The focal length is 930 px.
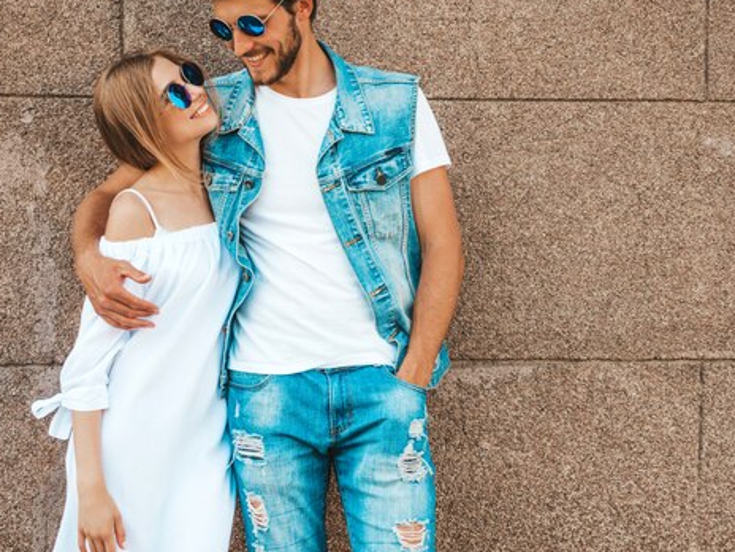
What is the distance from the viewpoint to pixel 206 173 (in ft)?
8.70

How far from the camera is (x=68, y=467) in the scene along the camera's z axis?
2.56m

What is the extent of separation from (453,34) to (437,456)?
4.94 ft

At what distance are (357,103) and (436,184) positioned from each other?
0.32 meters

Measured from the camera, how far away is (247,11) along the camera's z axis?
2.52 m

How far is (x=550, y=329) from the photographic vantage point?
3.35m

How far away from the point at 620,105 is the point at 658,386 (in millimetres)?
1027

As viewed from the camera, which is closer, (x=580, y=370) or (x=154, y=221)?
(x=154, y=221)

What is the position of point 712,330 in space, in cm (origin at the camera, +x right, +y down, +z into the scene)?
(126, 20, 337)

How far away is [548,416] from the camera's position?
11.0 feet

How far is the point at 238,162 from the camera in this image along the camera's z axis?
2.59m

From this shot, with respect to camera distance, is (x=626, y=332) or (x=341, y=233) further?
(x=626, y=332)

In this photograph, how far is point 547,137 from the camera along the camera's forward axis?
333 centimetres

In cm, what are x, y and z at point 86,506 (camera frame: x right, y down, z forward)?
(-73, 60, 245)

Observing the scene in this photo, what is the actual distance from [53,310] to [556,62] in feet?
6.55

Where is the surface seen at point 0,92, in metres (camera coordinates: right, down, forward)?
(-1.28, -0.64, 3.29)

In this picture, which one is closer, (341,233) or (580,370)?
(341,233)

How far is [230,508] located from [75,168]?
54.8 inches

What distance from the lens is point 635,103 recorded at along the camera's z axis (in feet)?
11.0

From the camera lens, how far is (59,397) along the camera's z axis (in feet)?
8.24

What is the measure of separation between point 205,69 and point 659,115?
1635 millimetres
